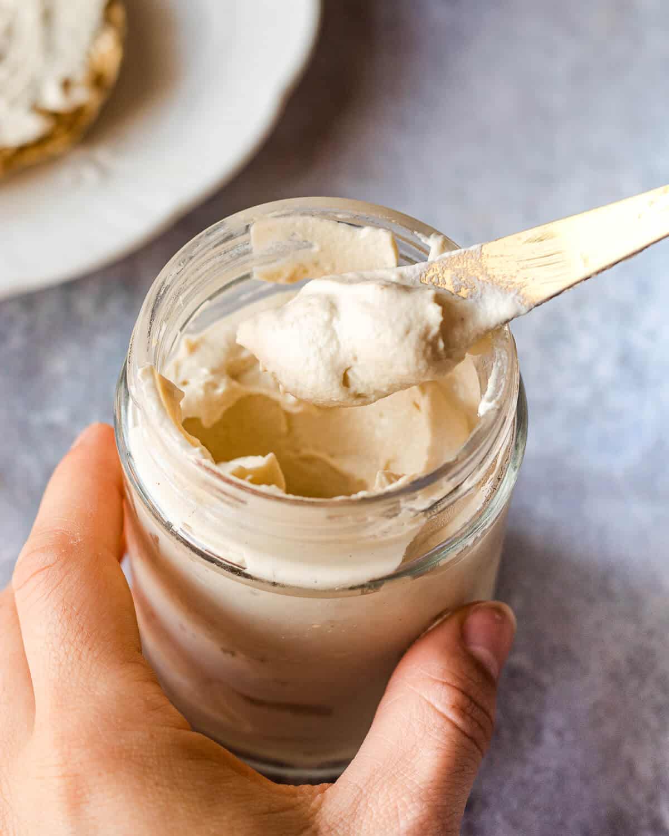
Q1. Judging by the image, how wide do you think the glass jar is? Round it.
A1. 3 inches

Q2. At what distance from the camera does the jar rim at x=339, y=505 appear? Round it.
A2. 10 inches

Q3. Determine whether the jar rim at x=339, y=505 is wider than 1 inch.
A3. yes

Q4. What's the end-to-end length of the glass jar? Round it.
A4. 4 inches

